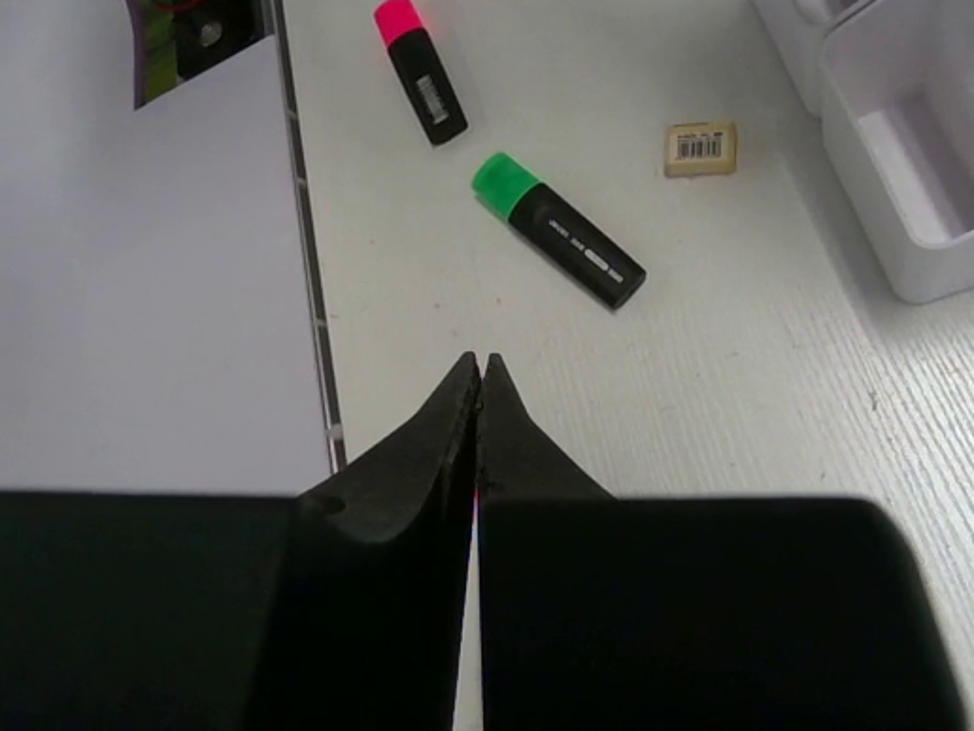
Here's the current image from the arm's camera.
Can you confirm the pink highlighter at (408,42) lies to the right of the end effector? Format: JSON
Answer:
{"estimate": false}
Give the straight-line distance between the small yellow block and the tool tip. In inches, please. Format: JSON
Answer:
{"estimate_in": 9.3}
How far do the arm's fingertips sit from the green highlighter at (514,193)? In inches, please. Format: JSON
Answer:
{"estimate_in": 9.2}
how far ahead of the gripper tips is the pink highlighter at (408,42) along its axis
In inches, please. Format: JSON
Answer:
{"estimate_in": 12.0}
